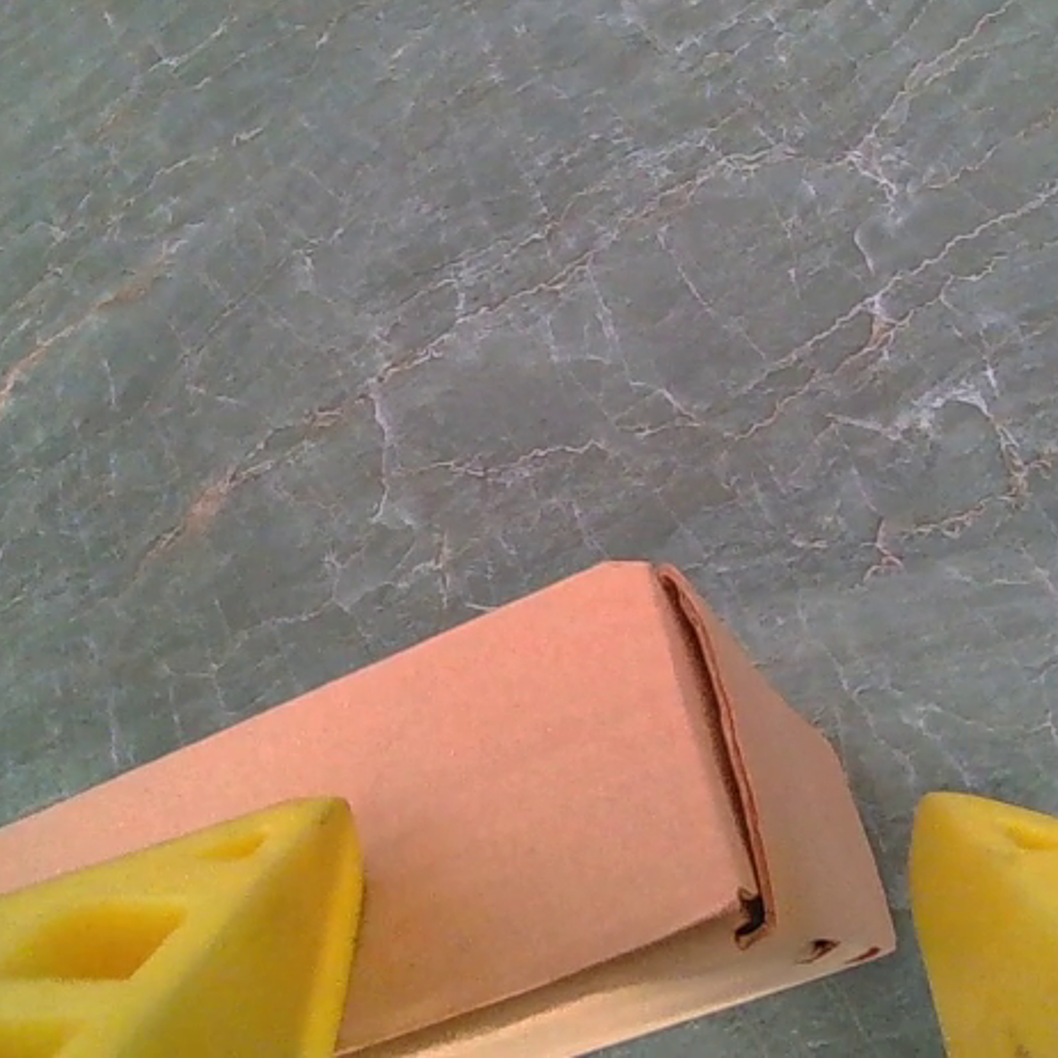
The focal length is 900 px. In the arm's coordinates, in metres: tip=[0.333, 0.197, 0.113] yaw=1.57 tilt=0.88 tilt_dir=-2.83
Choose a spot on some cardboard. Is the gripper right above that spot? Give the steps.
Cardboard: pixel (617, 850)
Spot straight below the gripper: (633, 837)
Gap right in the picture ≈ 0.001 m
Gap up in the picture ≈ -0.001 m
Picture right, in the arm's axes = (cos(yaw), sin(yaw)) = (cos(1.57), sin(1.57)) = (0.001, 1.000)
Picture up, in the arm's axes = (-sin(yaw), cos(yaw)) = (-1.000, 0.001)
Move = gap right × picture right + gap up × picture up = 0.001 × (0.001, 1.000) + (-0.001) × (-1.000, 0.001) = (0.001, 0.001) m
Goal = tip + move = (0.333, 0.197) + (0.001, 0.001) = (0.334, 0.198) m
Length of the move = √(0.001² + 0.001²) = 0.001 m
Lined up (within 0.02 m)? 0.001 < 0.02, so yes
